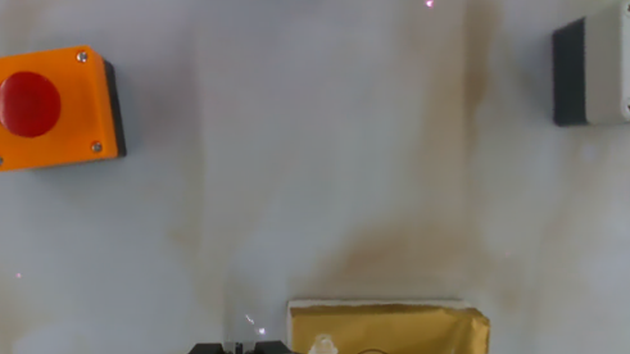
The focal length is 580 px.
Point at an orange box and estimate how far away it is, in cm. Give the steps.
Location: (46, 91)
Edge pixels: (40, 51), (56, 164)
Apparent size = sqrt((56 - 40)^2 + (164 - 51)^2) = 114 px
True size: about 7.3 cm
Depth = focal length * true size / apparent size = 580 * 7.3 / 114 = 37.1 cm
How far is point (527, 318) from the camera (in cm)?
44.8
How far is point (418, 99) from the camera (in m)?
0.44
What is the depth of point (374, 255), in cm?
44.6
